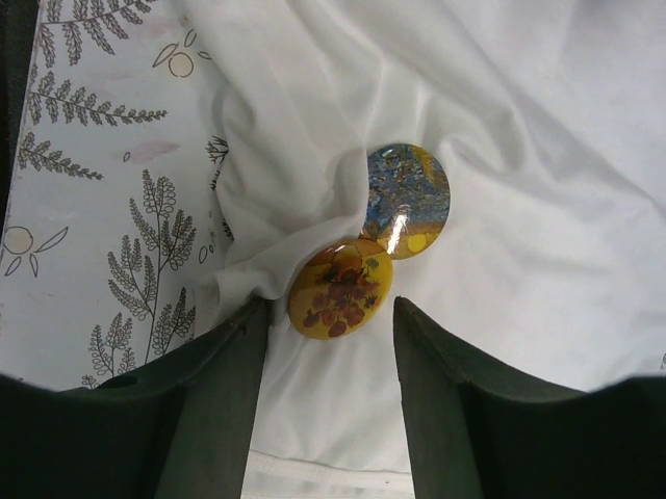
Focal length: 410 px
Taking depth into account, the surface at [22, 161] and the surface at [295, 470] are 152 millimetres apart.
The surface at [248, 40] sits 132 millimetres from the camera.
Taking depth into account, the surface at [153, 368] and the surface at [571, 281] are 200 millimetres apart.
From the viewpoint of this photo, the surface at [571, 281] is 206 millimetres away.
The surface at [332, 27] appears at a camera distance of 140 millimetres.
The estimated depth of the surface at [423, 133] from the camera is 161 millimetres.
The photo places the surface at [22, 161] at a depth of 119 millimetres.
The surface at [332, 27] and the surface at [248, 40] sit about 30 millimetres from each other.
